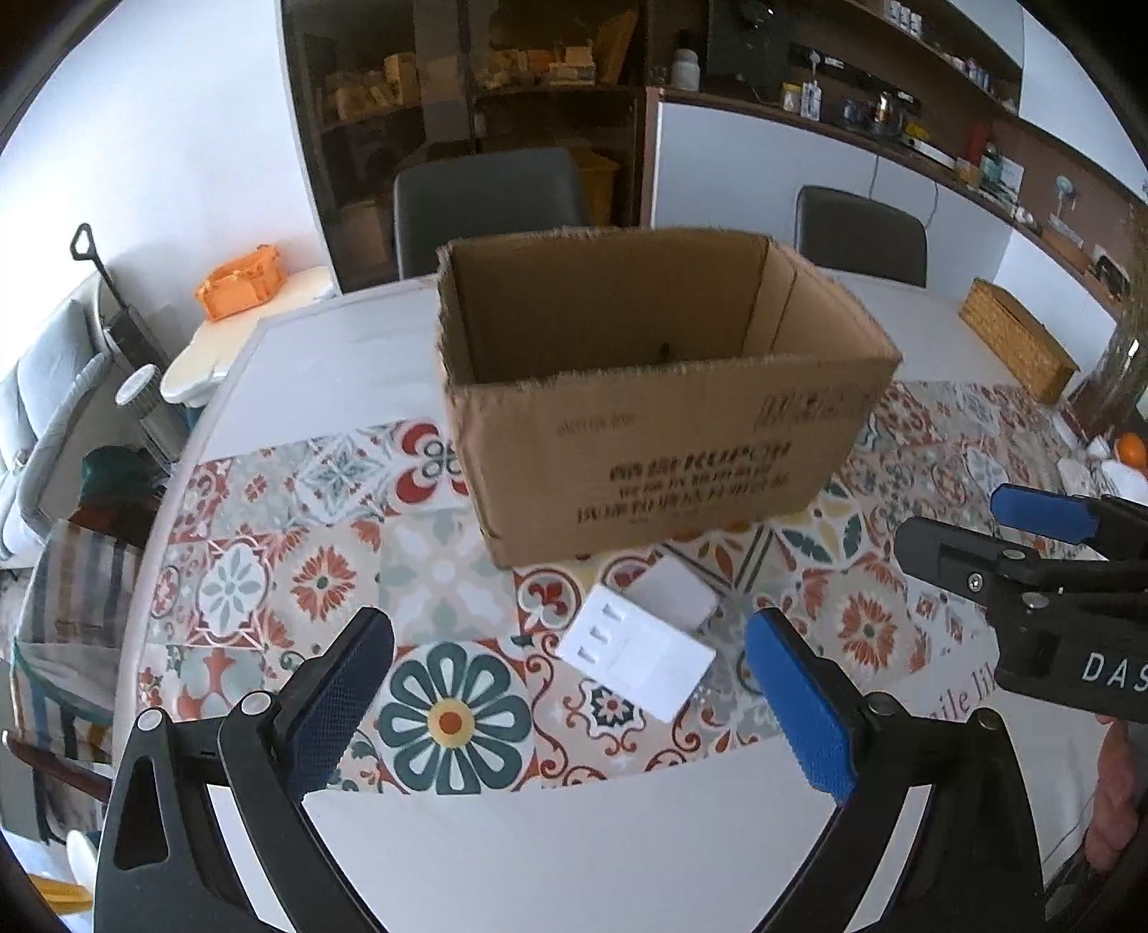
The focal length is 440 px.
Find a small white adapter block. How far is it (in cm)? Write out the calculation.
Position in the image: (671, 596)
Endpoints: (645, 570), (701, 625)
Span in pixels = sqrt((701 - 645)^2 + (625 - 570)^2) = 78 px
Actual span ≈ 4.4 cm
Depth = focal length * actual span / span in pixels = 440 * 4.4 / 78 = 24.8 cm
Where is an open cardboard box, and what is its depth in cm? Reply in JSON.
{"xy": [646, 431], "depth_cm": 19.0}
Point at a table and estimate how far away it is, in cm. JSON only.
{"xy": [503, 847], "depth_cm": 17.6}
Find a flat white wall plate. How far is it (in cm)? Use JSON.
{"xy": [636, 657], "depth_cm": 22.0}
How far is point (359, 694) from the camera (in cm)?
8.3
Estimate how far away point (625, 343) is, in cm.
32.5
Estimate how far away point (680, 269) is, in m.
0.278
